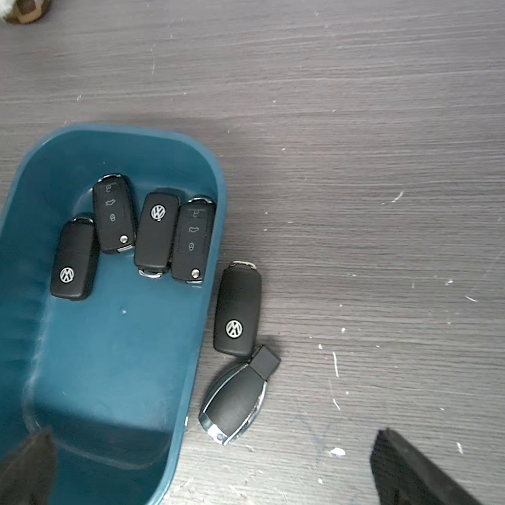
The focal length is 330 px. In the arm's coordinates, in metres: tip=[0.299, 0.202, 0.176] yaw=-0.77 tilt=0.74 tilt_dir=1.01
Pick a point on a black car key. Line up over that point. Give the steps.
Black car key: at (239, 287)
Going straight down, the gripper lands at: (265, 387)
Gap right in the picture ≈ -0.018 m
Gap up in the picture ≈ 0.069 m
Picture right, in the arm's axes = (cos(yaw), sin(yaw)) = (cos(-0.77), sin(-0.77)) = (0.718, -0.696)
Picture up, in the arm's axes = (-sin(yaw), cos(yaw)) = (0.696, 0.718)
Move = gap right * picture right + gap up * picture up = -0.018 * (0.718, -0.696) + 0.069 * (0.696, 0.718) = (0.035, 0.062) m
New position = tip + move = (0.299, 0.202) + (0.035, 0.062) = (0.334, 0.264) m
Length of the move = sqrt(0.035^2 + 0.062^2) = 0.071 m
Lined up before moving (within 0.02 m)? 0.071 >= 0.02, so no
